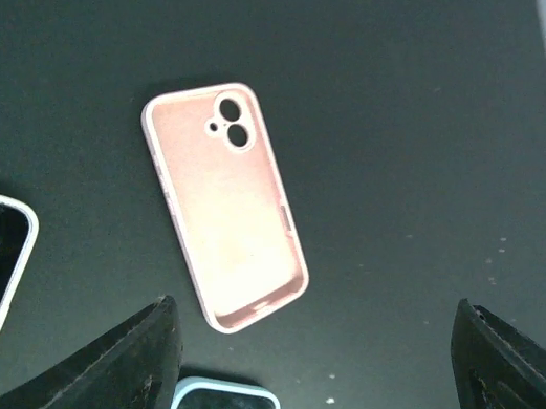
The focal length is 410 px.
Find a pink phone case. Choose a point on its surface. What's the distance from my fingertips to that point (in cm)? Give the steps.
Where the fingertips would meet: pixel (317, 325), depth ≈ 9.6 cm
Pink phone case: pixel (231, 213), depth ≈ 26.8 cm
Forward = object depth - fingertip depth = 26.8 - 9.6 = 17.2 cm
Right of the fingertips ≈ -5.5 cm
Down from the fingertips ≈ -1.4 cm
Straight-line distance = sqrt(forward^2 + right^2 + down^2) = sqrt(17.2^2 + (-5.5)^2 + (-1.4)^2) = 18.1 cm
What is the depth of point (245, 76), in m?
0.29
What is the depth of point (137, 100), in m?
0.24
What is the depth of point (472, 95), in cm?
46.1
